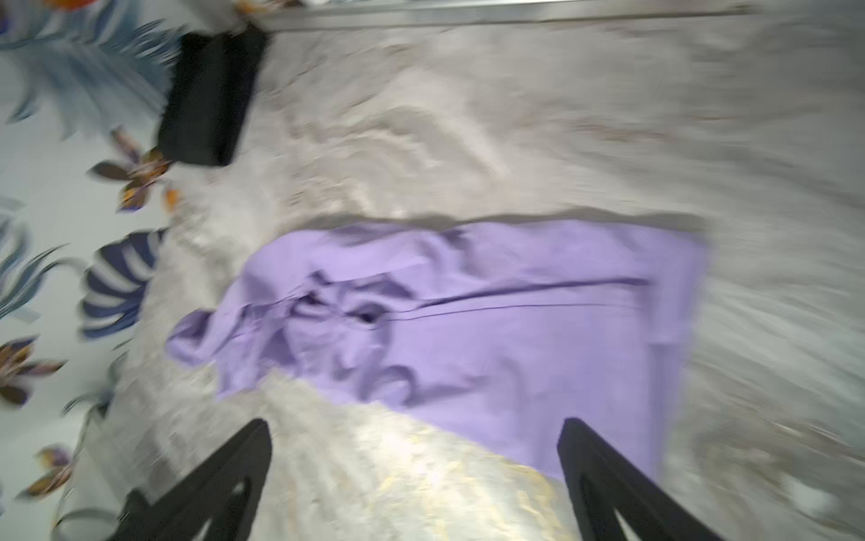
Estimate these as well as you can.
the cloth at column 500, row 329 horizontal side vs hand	right
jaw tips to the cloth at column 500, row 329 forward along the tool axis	0.163 m
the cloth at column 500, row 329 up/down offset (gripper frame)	down 0.087 m
